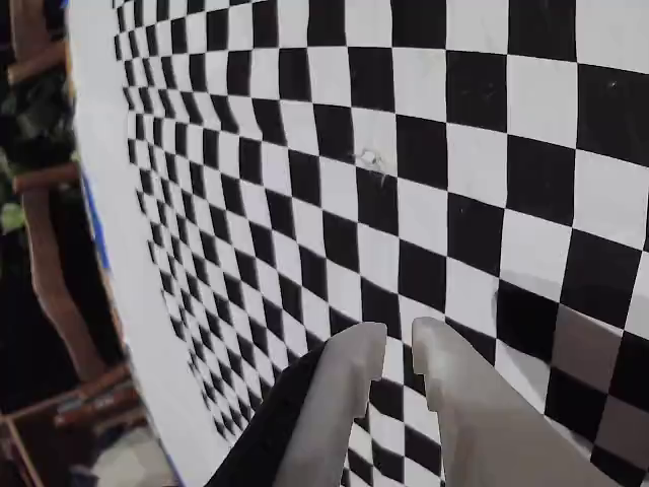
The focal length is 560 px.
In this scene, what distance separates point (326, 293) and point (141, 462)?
4.541ft

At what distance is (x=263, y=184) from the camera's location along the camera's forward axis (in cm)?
23.7

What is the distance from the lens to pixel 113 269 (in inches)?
22.21

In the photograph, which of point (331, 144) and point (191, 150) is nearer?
point (331, 144)

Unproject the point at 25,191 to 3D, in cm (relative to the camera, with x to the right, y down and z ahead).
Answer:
(-56.1, -8.0, 75.4)

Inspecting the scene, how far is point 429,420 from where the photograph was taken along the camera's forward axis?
0.20 meters

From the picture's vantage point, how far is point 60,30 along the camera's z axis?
1.838 feet

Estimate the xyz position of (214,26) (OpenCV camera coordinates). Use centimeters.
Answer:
(-6.8, -9.7, 22.9)

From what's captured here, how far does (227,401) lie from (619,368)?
317mm

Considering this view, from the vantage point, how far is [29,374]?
1104mm

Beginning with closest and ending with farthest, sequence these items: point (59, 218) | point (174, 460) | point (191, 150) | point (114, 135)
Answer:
1. point (191, 150)
2. point (114, 135)
3. point (174, 460)
4. point (59, 218)

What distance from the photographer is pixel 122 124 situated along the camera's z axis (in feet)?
1.28

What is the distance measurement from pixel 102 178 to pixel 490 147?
1.472 feet

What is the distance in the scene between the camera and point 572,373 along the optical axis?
13.9 cm

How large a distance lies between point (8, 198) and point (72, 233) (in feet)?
0.54

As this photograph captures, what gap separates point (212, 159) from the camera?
0.27m

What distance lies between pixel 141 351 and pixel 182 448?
0.448 ft

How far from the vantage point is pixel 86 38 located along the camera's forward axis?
420 millimetres

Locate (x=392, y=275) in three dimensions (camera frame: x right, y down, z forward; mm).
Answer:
(9, 12, 187)

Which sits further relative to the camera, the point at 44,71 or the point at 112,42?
the point at 44,71

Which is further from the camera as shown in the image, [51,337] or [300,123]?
[51,337]

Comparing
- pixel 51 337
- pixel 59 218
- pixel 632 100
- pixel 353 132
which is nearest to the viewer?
pixel 632 100

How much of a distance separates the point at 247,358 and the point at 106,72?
0.26 metres
